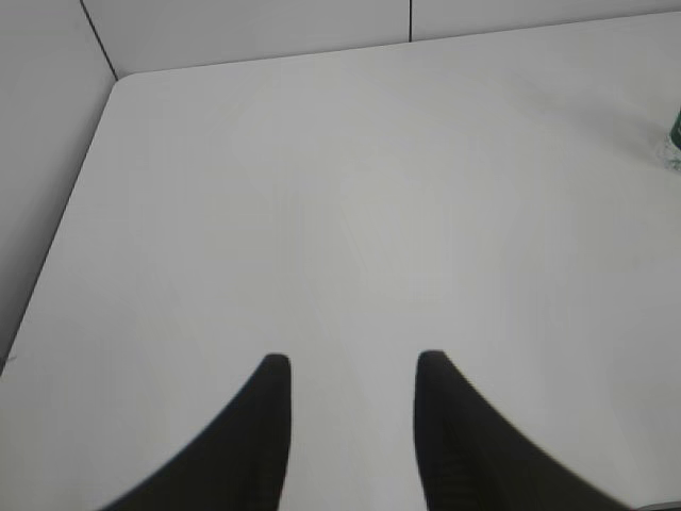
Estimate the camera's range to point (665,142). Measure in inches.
It's 20.5 in away.
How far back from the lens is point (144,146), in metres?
It's roughly 0.604 m from the lens.
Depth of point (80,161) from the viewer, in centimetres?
Approximately 61.3 cm.
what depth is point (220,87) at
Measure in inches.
It's roughly 26.1 in from the lens.
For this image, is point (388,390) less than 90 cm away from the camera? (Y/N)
Y
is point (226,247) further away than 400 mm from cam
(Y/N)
Y
